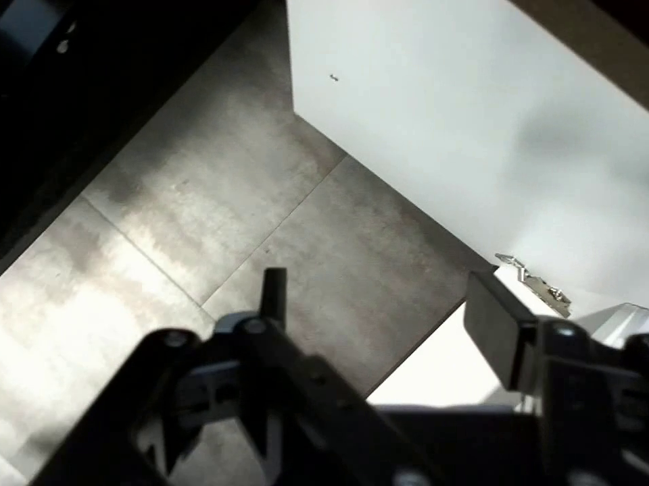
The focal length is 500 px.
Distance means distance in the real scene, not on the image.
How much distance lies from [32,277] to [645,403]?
0.959 metres

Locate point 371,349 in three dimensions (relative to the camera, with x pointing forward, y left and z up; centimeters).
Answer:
(90.0, -8.3, -19.3)

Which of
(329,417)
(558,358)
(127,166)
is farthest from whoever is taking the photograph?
(127,166)

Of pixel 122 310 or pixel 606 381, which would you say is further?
pixel 122 310

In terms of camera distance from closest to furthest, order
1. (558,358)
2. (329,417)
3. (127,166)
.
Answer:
1. (329,417)
2. (558,358)
3. (127,166)

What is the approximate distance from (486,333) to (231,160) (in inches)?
30.45

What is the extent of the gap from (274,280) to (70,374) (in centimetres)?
88.7

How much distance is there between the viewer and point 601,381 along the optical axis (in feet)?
0.328

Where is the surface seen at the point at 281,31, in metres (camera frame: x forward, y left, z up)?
(0.866, 0.076, 0.370)

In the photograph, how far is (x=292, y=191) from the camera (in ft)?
2.904

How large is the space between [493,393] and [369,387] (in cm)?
22.7

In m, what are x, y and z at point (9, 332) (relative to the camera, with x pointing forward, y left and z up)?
(0.869, 0.577, -0.165)

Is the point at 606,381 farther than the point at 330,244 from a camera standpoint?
No

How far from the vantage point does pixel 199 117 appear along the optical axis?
0.866 m

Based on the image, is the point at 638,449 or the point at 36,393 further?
the point at 36,393

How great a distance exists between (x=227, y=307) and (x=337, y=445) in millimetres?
835

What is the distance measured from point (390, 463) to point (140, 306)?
881mm

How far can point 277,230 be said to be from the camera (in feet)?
2.906

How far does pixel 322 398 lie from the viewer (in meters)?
0.089

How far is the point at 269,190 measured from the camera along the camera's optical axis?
0.883 m

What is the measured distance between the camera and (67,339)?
0.876m

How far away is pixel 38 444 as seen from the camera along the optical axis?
2.909 ft

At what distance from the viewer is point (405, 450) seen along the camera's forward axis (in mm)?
76
